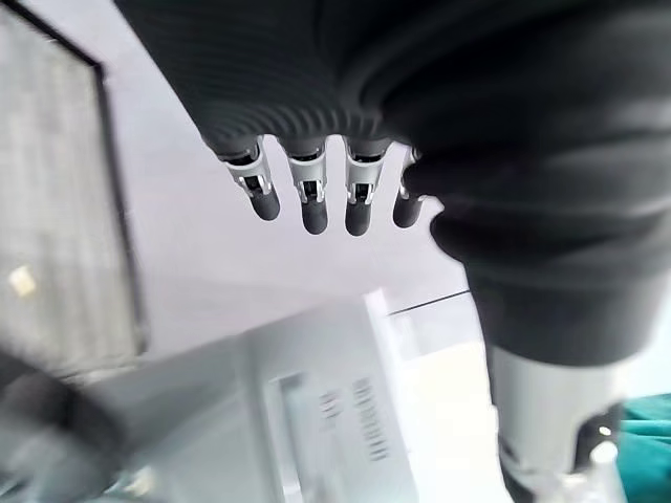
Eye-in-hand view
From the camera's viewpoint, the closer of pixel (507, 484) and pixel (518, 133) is pixel (518, 133).
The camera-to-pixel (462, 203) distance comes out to 7 cm.
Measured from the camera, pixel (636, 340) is 7 cm away.
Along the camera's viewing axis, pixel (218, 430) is 33 cm out.
